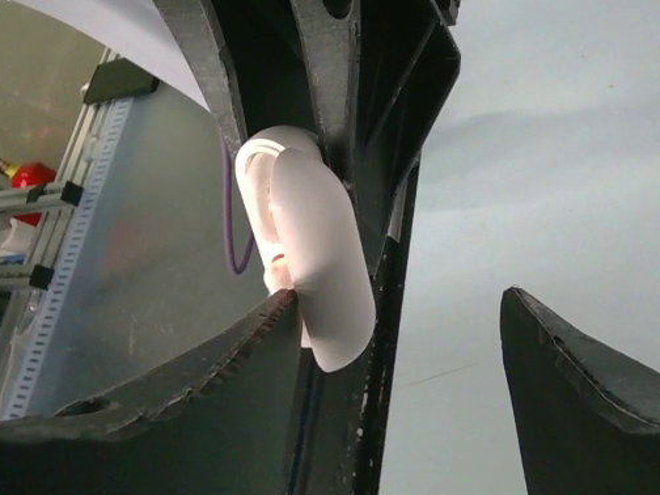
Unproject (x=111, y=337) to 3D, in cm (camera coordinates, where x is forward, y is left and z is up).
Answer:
(69.3, 24.9, -10.4)

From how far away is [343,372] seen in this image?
0.501 meters

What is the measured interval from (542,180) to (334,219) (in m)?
0.371

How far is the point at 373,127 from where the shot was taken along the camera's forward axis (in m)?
0.162

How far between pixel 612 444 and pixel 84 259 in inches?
31.44

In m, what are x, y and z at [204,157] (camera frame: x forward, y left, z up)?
(0.726, 0.153, 0.112)

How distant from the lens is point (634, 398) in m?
0.072

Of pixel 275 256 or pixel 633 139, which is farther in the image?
pixel 633 139

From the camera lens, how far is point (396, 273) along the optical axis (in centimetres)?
51.3

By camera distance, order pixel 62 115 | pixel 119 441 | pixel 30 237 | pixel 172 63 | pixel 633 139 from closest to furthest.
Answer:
1. pixel 119 441
2. pixel 172 63
3. pixel 633 139
4. pixel 30 237
5. pixel 62 115

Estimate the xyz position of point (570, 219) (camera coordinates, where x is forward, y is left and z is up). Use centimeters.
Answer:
(43.7, -19.6, 2.3)

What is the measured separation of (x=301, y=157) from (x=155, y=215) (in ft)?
2.044

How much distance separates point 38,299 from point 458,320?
1.937ft

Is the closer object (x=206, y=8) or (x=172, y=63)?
(x=206, y=8)

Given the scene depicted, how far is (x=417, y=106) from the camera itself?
181 millimetres

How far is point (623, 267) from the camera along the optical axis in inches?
15.76

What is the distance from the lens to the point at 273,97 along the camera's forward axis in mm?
171

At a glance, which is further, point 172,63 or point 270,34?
point 172,63

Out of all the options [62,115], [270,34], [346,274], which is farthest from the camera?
[62,115]

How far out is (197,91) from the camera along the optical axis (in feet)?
1.318

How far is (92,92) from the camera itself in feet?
3.026

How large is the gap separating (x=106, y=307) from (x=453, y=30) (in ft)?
1.701

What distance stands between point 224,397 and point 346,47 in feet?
0.302
